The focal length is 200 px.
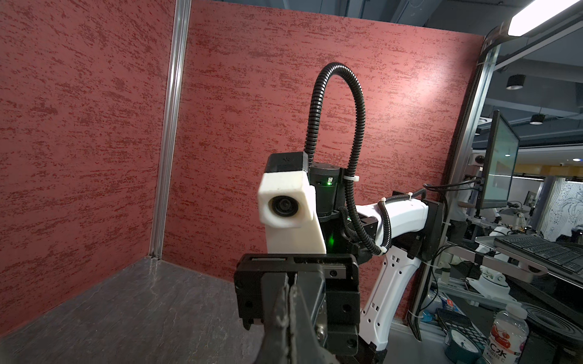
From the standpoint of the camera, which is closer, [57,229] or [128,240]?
[57,229]

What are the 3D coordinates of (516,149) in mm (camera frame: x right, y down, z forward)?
(749, -97, 673)

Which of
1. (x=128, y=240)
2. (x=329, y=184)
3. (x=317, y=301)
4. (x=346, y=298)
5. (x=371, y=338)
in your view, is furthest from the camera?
(x=128, y=240)

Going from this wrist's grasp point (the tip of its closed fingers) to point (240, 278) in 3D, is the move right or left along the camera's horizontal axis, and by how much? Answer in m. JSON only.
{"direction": "left", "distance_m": 0.039}

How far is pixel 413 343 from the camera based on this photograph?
0.655m

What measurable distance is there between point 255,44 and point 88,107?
52.6cm

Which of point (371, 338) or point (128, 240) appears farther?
point (128, 240)

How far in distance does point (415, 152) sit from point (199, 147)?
786mm

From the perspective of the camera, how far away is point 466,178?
2.153ft

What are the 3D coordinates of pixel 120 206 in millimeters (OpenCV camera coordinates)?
(-551, 79, 667)

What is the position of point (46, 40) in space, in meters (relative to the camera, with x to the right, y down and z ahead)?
(-0.496, -0.268, 0.417)

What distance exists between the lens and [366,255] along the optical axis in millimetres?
272

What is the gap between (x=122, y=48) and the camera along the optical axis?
1.875 ft

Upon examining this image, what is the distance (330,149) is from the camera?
730mm

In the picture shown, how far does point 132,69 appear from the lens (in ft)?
2.010

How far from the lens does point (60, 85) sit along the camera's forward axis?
45.4 cm

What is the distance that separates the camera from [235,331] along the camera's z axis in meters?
0.566

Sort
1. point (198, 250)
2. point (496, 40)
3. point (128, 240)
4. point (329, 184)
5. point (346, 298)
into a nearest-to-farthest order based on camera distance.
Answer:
point (346, 298)
point (329, 184)
point (496, 40)
point (128, 240)
point (198, 250)

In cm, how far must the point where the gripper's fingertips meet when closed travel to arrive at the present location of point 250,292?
8.7

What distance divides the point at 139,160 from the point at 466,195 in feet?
3.556

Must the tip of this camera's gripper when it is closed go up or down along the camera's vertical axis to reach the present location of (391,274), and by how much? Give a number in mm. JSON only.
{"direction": "down", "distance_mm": 137}

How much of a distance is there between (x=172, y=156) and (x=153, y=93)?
0.223 meters

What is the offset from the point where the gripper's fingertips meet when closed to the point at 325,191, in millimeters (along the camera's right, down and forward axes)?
(42, -39, 138)

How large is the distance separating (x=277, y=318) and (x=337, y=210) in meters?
0.199

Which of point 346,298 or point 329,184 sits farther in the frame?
point 329,184

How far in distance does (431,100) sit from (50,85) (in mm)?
1006

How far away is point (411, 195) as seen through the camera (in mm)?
414
